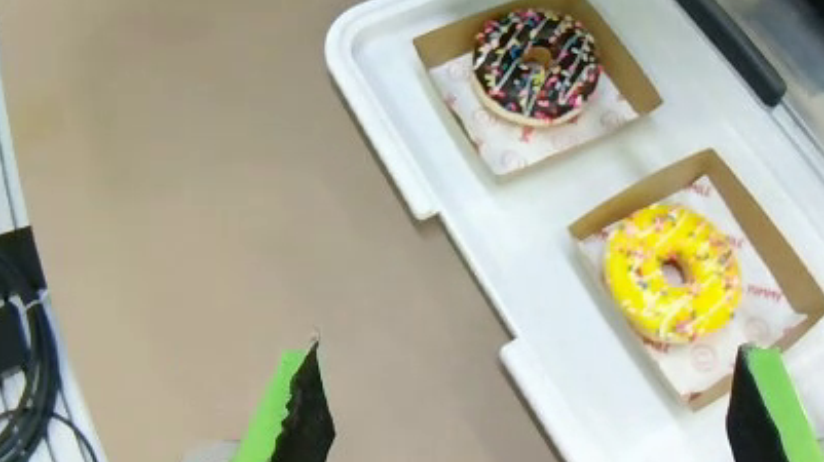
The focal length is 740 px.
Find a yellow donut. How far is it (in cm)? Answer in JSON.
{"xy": [664, 235], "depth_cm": 46.7}
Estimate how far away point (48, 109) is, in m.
0.504
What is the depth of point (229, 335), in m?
0.442
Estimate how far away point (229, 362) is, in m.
0.433
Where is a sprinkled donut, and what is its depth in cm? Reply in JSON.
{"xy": [537, 70], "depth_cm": 52.6}
